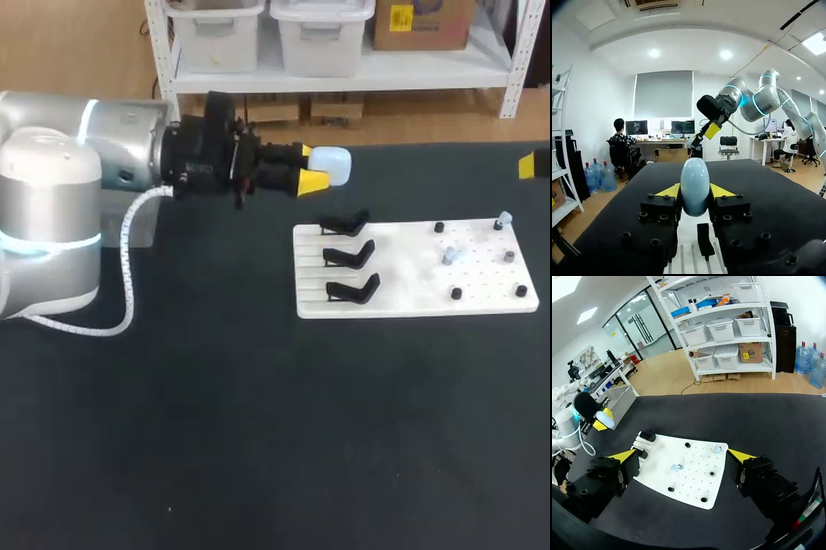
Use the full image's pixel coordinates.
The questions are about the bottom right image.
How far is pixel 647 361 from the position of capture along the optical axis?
3.695 meters

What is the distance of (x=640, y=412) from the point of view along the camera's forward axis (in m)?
0.495

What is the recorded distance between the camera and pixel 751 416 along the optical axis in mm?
296

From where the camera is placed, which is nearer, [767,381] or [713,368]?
[767,381]

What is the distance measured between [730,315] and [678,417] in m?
1.707

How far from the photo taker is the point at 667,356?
3244 mm

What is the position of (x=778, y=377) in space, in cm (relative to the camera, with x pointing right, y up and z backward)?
(126.2, 48.5, -129.0)

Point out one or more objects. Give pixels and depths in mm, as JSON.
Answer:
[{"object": "case", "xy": [604, 421], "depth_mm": 234}, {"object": "board", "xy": [687, 473], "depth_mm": 256}]

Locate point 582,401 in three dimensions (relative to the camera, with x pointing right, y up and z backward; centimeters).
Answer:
(-31.7, 3.2, -25.5)

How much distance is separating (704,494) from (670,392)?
1831mm

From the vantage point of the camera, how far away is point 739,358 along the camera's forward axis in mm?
1525

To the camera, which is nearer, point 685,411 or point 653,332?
point 685,411

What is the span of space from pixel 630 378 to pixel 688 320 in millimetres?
2516

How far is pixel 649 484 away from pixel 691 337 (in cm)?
151.3

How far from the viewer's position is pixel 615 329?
3.092 metres

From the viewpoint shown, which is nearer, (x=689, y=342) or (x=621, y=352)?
(x=689, y=342)

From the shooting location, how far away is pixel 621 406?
0.514 metres

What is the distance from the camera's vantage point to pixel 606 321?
106.49 inches
